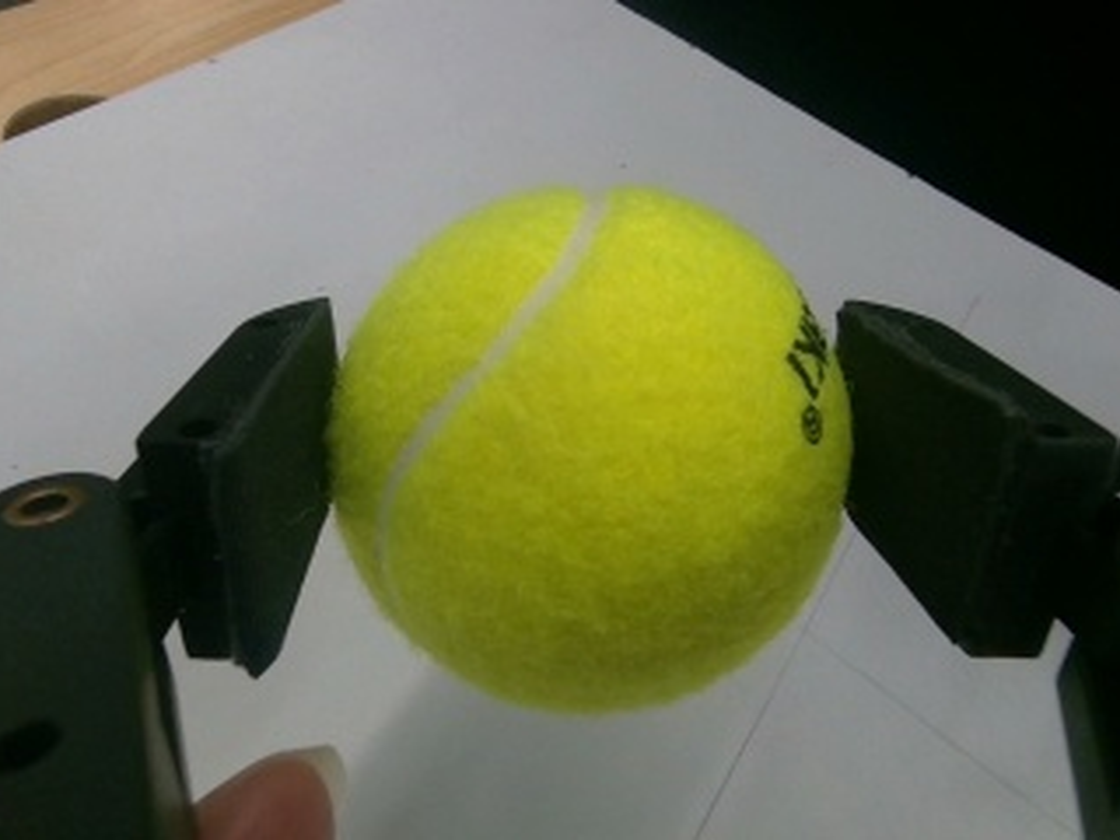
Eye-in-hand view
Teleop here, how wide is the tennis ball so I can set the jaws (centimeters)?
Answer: About 7 cm across.
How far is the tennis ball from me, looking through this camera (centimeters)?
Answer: 8 cm.
